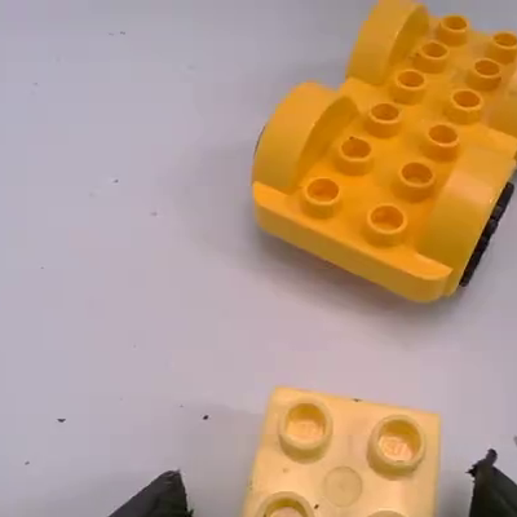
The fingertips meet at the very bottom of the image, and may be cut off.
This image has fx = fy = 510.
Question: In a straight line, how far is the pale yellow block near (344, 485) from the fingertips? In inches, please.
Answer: Something like 0.4 in.

